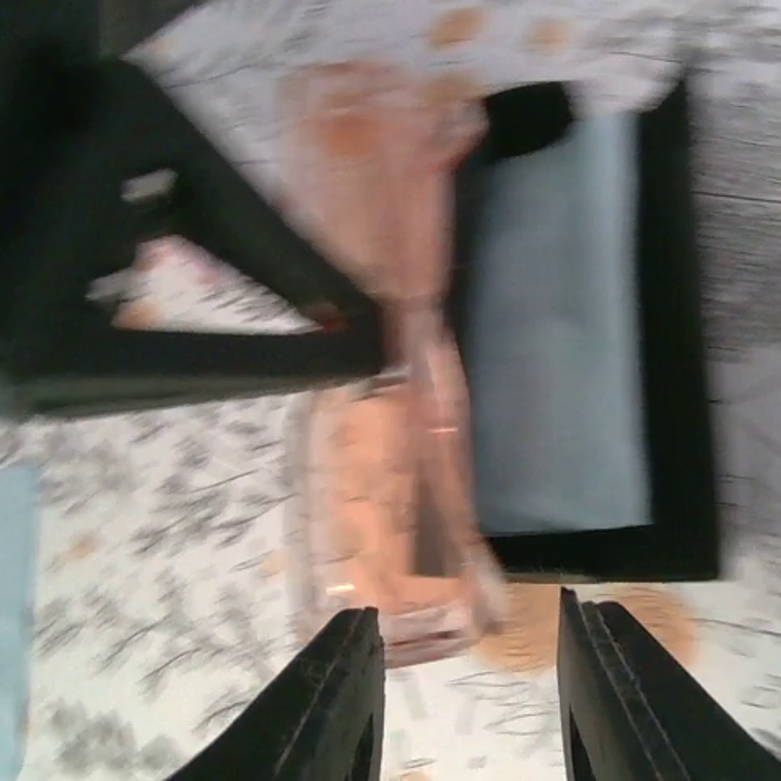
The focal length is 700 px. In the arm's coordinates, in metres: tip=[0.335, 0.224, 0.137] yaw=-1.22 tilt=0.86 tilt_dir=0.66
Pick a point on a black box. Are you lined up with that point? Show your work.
Black box: pixel (692, 326)
Where the gripper would land if lowered straight down: (631, 654)
Offset right in the image ≈ 0.028 m
Offset up in the image ≈ 0.099 m
Image right, in the arm's axes = (cos(yaw), sin(yaw)) = (cos(-1.22), sin(-1.22)) = (0.344, -0.939)
Image up, in the arm's axes = (-sin(yaw), cos(yaw)) = (0.939, 0.344)
Move = offset right · image right + offset up · image up = 0.028 · (0.344, -0.939) + 0.099 · (0.939, 0.344) = (0.103, 0.008) m
Target = tip + move = (0.335, 0.224) + (0.103, 0.008) = (0.438, 0.232) m
Length of the move = √(0.103² + 0.008²) = 0.103 m
Lined up (within 0.02 m)? 0.103 ≥ 0.02, so no
